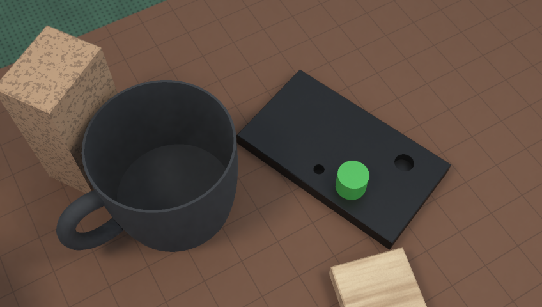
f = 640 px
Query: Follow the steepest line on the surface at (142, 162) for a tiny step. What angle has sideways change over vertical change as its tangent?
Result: 90 degrees
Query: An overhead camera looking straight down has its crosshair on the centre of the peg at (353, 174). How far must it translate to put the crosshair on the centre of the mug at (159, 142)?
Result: 4.3 in
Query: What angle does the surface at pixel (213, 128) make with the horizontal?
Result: 87 degrees
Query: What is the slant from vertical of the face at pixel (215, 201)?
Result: 1 degree
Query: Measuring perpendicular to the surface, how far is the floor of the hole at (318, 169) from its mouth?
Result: 0.3 in
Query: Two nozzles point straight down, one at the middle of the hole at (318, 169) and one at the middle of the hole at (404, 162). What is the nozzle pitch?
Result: 2.1 in
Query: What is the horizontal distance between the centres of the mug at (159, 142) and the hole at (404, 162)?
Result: 5.7 in
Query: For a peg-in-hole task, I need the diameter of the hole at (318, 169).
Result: 0.3 in
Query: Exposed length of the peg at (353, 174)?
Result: 0.6 in
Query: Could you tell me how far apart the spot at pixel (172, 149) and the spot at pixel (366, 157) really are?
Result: 4.9 in
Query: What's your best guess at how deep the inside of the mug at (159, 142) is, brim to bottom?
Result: 2.4 in
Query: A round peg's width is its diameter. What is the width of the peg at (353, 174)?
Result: 0.7 in
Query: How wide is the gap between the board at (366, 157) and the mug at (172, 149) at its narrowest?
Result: 0.7 in
